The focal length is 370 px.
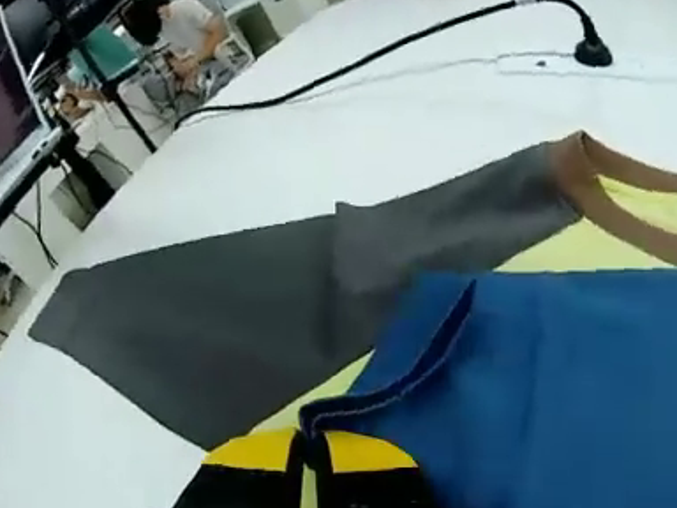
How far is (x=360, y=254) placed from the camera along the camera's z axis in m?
0.183

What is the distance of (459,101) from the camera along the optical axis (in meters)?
0.257

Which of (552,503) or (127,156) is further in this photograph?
(127,156)

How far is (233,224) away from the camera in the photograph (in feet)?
0.830

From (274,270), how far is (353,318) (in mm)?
62

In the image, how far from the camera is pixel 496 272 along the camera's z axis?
0.146 m

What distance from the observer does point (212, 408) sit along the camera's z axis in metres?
0.154

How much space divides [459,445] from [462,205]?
0.370ft

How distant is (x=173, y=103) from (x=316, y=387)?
6.760 feet

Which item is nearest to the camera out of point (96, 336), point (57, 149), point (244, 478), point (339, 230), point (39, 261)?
point (244, 478)

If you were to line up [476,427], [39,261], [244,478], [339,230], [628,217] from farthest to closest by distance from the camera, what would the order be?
[39,261]
[339,230]
[628,217]
[476,427]
[244,478]

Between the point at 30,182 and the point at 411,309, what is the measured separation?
0.561 m

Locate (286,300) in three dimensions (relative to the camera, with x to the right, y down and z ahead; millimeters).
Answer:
(-26, 23, 184)

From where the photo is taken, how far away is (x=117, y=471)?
145mm

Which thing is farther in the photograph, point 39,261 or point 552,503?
point 39,261

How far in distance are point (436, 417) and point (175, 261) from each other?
207 mm

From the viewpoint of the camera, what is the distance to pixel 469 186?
0.598ft

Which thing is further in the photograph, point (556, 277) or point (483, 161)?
point (483, 161)

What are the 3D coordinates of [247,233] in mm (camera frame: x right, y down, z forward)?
(-59, -13, 237)

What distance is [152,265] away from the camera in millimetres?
259

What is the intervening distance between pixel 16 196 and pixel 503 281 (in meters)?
0.582

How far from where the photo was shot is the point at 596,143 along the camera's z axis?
6.15 inches

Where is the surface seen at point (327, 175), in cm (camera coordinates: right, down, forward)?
(-0.7, -5.4, 25.0)
